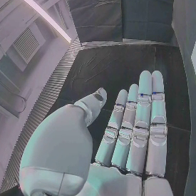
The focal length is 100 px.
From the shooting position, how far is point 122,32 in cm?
110.5

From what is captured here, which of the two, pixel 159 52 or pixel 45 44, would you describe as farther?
pixel 45 44

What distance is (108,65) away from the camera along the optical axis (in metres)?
1.136

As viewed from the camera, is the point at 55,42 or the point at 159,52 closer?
the point at 159,52

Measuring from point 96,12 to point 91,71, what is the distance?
0.596 meters

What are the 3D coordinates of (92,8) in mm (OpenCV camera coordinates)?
(-52, -860, 977)

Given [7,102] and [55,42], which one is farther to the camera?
[55,42]

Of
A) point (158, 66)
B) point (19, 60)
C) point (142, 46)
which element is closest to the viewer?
point (158, 66)

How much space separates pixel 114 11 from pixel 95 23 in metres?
0.293

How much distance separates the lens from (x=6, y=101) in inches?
51.37

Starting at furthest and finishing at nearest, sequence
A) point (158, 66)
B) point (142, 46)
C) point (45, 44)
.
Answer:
point (45, 44) → point (142, 46) → point (158, 66)

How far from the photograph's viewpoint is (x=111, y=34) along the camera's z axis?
3.864ft

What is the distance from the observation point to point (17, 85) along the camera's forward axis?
4.971 ft

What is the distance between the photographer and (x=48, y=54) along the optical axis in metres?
1.912

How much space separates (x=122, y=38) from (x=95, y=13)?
41.5cm

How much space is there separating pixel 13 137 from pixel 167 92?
221.7 cm

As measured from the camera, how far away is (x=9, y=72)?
53.47 inches

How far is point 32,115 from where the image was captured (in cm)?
135.8

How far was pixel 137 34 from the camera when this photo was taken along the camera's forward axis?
1.067m

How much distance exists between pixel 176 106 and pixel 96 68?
0.922 m

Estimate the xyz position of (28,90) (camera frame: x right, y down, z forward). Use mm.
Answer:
(-1437, -160, 1671)

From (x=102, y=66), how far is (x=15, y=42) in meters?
1.642

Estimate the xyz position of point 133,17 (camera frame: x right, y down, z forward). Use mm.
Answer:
(401, -732, 928)
